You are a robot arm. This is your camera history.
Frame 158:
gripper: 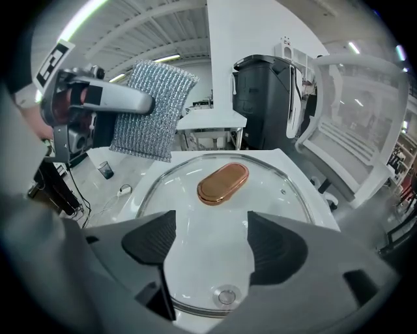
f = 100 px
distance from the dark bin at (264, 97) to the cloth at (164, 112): 95 centimetres
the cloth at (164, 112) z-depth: 12 centimetres
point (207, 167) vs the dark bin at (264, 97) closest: point (207, 167)
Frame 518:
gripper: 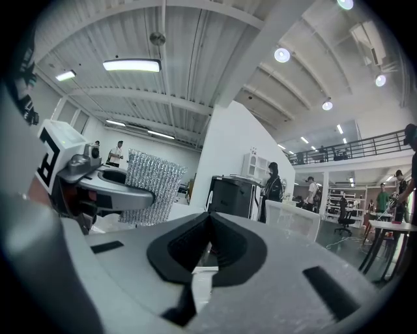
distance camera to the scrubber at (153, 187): 13 centimetres
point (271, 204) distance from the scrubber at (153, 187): 85 centimetres
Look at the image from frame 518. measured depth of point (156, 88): 180 centimetres
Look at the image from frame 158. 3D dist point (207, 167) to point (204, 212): 13 centimetres
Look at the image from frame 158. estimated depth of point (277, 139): 94 centimetres
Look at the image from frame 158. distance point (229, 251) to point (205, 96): 474 centimetres
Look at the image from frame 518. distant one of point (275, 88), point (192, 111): point (275, 88)
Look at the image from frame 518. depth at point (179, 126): 379 centimetres
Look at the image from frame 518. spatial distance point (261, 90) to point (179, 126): 470 centimetres
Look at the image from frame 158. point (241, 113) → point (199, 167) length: 105 centimetres
